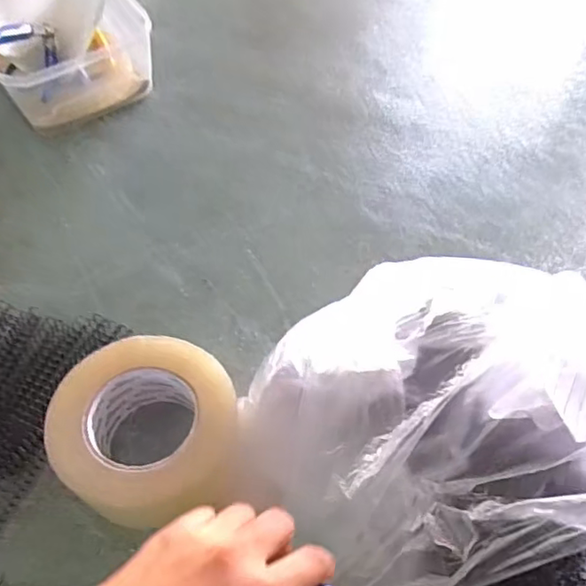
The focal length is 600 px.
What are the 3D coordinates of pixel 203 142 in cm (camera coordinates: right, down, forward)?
(-9.1, -14.6, 67.5)

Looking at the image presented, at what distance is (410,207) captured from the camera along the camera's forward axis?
60.1 cm

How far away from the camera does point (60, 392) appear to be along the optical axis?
0.43 meters

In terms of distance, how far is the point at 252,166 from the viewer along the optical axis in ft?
2.14

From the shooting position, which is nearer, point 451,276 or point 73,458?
point 73,458

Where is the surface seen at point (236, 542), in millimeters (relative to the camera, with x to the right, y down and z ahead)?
(-27, 115, 262)

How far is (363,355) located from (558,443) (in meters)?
0.14

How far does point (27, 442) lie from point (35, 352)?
0.08 meters

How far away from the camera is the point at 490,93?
688 millimetres

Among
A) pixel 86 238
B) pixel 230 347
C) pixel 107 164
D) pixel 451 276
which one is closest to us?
pixel 451 276

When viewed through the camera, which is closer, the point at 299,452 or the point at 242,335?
the point at 299,452

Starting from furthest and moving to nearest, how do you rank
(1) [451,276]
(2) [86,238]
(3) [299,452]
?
(2) [86,238] → (1) [451,276] → (3) [299,452]

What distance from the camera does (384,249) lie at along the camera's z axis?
57.2cm

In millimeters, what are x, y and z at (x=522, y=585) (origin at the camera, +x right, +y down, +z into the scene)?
(160, 202, 378)

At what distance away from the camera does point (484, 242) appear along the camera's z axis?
56.7cm

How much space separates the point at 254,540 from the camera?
26.8 centimetres

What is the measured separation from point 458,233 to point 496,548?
0.35m

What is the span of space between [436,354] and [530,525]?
0.14 meters

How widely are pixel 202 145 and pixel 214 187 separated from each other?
0.214 feet

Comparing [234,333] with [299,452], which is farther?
[234,333]

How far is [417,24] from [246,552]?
705 millimetres

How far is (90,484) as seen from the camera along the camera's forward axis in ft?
1.28

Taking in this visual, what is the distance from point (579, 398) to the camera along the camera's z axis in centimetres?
30.6
